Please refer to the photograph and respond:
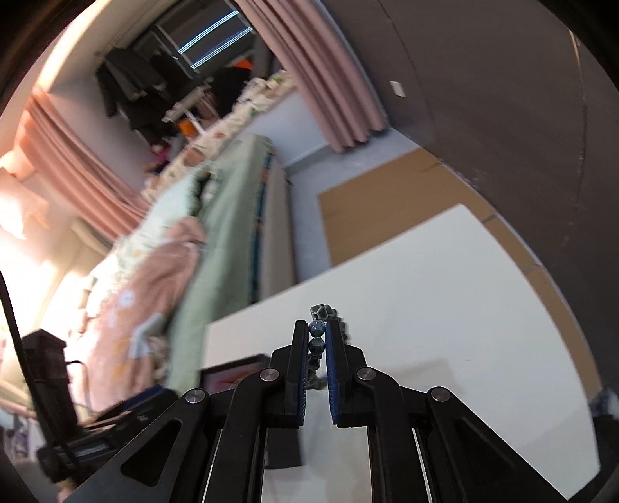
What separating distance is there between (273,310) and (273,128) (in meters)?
1.489

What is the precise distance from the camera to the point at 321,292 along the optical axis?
309mm

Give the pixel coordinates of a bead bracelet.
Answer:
(317,330)

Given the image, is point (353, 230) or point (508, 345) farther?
point (353, 230)

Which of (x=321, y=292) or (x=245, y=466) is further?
(x=321, y=292)

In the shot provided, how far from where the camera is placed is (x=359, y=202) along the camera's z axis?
112.9 centimetres

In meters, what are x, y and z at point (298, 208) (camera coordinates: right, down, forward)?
(-0.062, -0.248, 1.384)

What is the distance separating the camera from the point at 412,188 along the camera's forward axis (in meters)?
0.998

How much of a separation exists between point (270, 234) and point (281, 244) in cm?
6.9

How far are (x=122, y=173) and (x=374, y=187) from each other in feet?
6.682

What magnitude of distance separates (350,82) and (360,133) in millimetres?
353

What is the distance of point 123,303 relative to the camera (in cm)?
50.2

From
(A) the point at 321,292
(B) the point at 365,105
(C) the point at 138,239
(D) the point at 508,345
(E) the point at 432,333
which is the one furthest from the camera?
(B) the point at 365,105

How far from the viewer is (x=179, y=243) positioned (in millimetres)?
599

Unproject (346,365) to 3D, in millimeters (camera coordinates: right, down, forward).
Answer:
(13, 41, 79)

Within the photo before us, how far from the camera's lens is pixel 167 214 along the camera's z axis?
79.9 cm

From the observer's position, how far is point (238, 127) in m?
1.442

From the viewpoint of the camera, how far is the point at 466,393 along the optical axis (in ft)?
0.478
